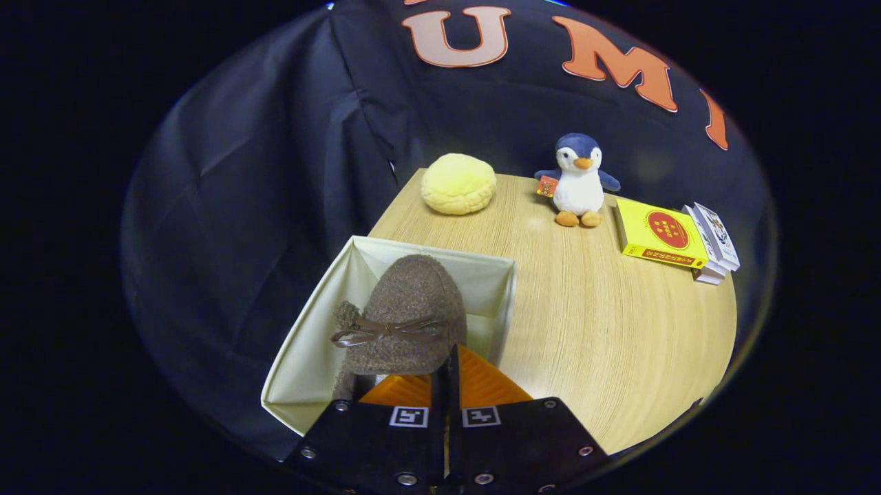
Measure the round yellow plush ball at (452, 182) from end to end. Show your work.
True span ≈ 15.2 cm
Edge pixels: (422, 177), (494, 191)
Apparent span = √((494 - 422)² + (191 - 177)²) = 73 px
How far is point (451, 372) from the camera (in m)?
0.10
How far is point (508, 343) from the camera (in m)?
0.32
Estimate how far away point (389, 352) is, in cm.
11.3
